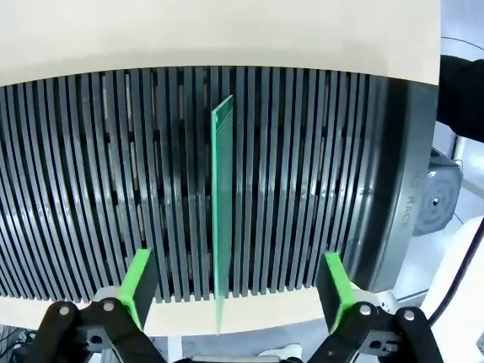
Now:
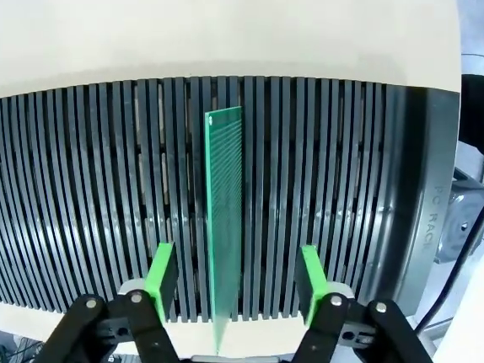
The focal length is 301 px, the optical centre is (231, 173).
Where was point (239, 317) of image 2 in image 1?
[230, 294]
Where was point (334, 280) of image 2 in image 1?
[317, 256]
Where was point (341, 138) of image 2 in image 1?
[325, 125]
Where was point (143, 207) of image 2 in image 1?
[137, 193]
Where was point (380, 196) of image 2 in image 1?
[361, 178]
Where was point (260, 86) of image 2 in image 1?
[252, 75]
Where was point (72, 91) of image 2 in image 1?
[63, 81]
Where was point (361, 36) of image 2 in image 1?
[346, 27]
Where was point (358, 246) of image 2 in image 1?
[340, 225]
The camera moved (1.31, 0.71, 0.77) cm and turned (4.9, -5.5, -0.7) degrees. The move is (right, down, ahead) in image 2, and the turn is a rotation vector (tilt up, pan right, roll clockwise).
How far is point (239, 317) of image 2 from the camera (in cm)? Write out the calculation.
Same point in image 1: (230, 294)
Lens distortion: too large to triangulate
Estimated depth ≈ 22.0 cm
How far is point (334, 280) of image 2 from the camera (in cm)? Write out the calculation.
Same point in image 1: (317, 256)
Lens distortion: too large to triangulate
Estimated depth ≈ 21.2 cm
